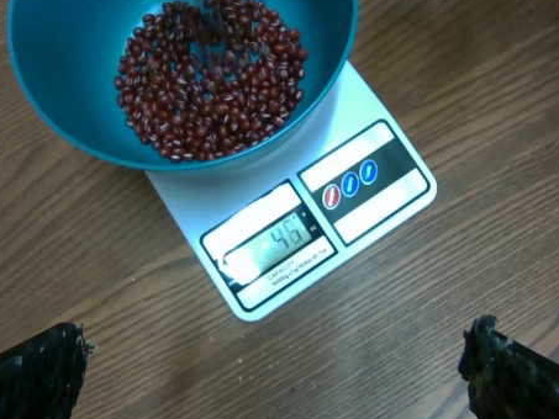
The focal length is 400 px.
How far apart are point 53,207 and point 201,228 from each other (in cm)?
11.4

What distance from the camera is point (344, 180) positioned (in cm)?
25.3

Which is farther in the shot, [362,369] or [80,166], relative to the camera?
[80,166]

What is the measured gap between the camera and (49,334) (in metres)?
0.085

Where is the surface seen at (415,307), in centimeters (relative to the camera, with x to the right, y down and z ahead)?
(8.6, 6.2, 25.5)

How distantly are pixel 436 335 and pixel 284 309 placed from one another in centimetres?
9.7

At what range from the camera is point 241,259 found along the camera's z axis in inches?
9.72

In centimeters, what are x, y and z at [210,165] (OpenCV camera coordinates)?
(-3.0, -1.9, 17.1)

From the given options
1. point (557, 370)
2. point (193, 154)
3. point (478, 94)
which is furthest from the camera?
point (478, 94)

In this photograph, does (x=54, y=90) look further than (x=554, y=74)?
No

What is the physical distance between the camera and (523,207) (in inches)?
10.41

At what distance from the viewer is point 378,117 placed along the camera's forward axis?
258 mm

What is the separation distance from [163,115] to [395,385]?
21.6 centimetres

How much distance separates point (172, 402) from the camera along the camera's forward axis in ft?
0.820

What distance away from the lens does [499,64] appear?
285 mm

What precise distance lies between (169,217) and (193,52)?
0.109 metres

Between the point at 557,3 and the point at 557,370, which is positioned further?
the point at 557,3

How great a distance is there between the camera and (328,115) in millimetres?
258

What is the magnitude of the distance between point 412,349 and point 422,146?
0.442 feet

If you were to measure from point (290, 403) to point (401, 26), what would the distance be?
27.4 cm

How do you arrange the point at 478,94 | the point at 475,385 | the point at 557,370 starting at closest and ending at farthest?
the point at 557,370 < the point at 475,385 < the point at 478,94

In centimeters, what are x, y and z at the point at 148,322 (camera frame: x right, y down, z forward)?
(-8.5, 7.3, 26.0)

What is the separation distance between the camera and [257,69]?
240 mm
